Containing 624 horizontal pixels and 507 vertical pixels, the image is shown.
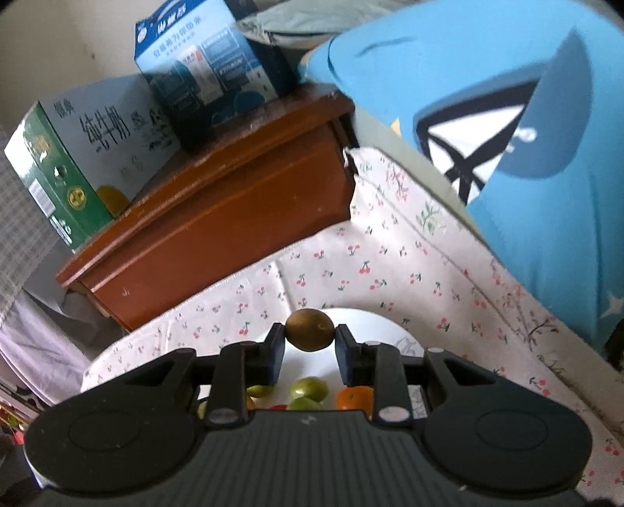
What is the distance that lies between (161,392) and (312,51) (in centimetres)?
44.6

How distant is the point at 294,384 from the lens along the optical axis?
22.1cm

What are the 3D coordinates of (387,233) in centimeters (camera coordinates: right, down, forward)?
(8.8, -3.1, 31.3)

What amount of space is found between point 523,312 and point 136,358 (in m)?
0.466

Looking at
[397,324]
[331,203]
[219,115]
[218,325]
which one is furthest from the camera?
[219,115]

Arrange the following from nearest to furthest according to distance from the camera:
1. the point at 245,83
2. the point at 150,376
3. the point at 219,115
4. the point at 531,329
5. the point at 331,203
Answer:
1. the point at 150,376
2. the point at 531,329
3. the point at 331,203
4. the point at 245,83
5. the point at 219,115

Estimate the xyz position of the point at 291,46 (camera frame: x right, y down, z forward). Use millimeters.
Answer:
(-25, -313, 337)

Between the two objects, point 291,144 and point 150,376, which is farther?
point 291,144

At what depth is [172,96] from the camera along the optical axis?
45.2 centimetres

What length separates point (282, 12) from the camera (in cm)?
28.9

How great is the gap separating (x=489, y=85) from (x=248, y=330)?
1.025 ft

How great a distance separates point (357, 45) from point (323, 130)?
0.434 ft

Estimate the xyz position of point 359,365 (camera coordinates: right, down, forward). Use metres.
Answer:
(0.017, 0.034, 0.090)

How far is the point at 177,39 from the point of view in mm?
365

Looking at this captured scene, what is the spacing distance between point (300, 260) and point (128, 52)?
2.134ft

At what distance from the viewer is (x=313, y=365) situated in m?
0.250

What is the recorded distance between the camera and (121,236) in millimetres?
313

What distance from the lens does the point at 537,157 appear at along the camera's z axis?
0.269 feet

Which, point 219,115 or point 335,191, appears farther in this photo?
point 219,115

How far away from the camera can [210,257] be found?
378 mm

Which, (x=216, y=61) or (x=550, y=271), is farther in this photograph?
(x=216, y=61)

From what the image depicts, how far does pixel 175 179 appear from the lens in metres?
0.292

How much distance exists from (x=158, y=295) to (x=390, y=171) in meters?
0.360
